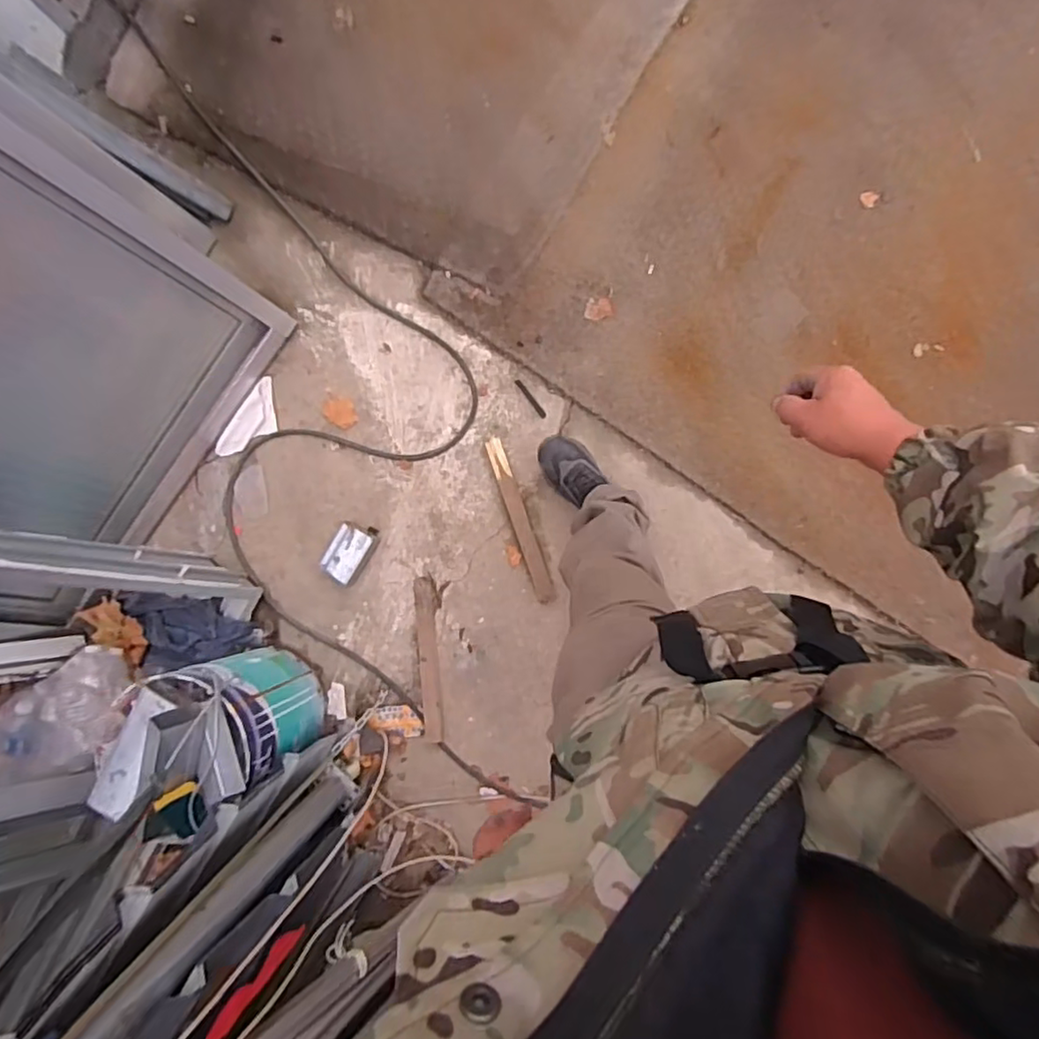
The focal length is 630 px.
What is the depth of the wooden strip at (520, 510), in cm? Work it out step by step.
Edge pixels: (490, 438), (550, 602)
Physical size ≈ 38.6 cm
Apparent size = sqrt((550 - 490)^2 + (602 - 438)^2) = 175 px
Distance = focal length * physical size / apparent size = 630 * 38.6 / 175 = 139.0 cm
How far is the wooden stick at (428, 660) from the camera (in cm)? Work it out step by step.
Edge pixels: (425, 575), (433, 743)
Physical size ≈ 38.2 cm
Apparent size = sqrt((433 - 425)^2 + (743 - 575)^2) = 168 px
Distance = focal length * physical size / apparent size = 630 * 38.2 / 168 = 143.2 cm
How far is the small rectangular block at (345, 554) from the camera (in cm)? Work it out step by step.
Edge pixels: (371, 529), (338, 584)
Physical size ≈ 14.6 cm
Apparent size = sqrt((371 - 338)^2 + (584 - 529)^2) = 64 px
Distance = focal length * physical size / apparent size = 630 * 14.6 / 64 = 143.7 cm
